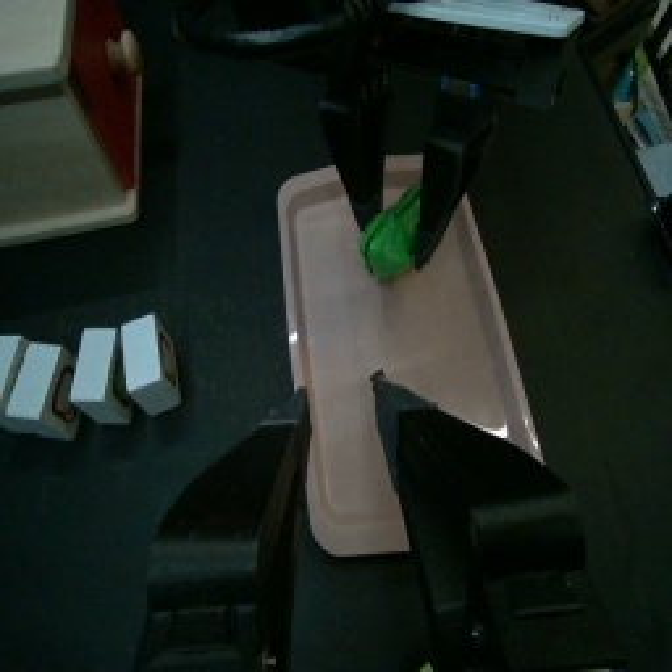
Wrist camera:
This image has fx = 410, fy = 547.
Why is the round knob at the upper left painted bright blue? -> It isn't blue; it's a pale wood colour.
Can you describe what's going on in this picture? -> Two black grippers reach over a pale pink tray on a dark surface, and the farther one is holding something green. Several small white blocks stand in a row to the left. Above them is part of a pale wooden box with a red side and a round knob.
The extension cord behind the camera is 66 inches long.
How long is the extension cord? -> The extension cord is 66 inches long.
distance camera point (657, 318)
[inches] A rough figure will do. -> 13
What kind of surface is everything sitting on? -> A dark, nearly black tabletop
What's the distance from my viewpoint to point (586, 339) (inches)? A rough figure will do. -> 13
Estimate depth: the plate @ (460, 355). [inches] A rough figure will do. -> 12
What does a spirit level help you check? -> Whether a surface is level or plumb
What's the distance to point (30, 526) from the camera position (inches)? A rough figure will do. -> 11
